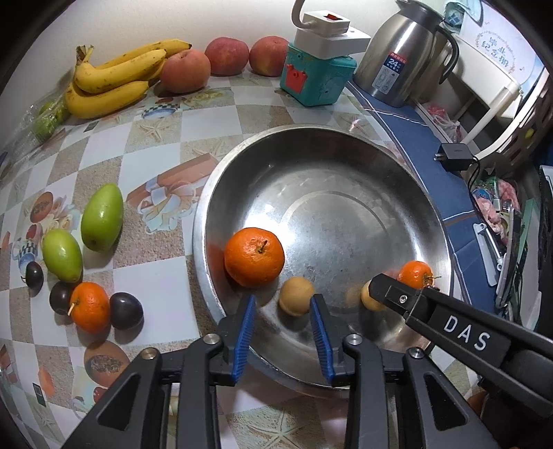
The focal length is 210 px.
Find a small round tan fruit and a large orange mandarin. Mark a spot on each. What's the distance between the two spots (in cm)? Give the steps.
Small round tan fruit: pixel (296, 292), depth ≈ 13.4 cm
Large orange mandarin: pixel (254, 253), depth ≈ 12.5 cm
Difference across the image ≈ 3.6 cm
Depth difference = 13.4 - 12.5 = 0.9 cm
Distance = √(difference across the image² + depth difference²) = √(3.6² + 0.9²) = 3.7 cm
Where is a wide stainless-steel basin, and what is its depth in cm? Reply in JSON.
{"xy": [348, 214], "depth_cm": 19.2}
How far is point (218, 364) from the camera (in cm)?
6.3
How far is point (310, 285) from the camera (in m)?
0.140
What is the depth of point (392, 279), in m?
0.127
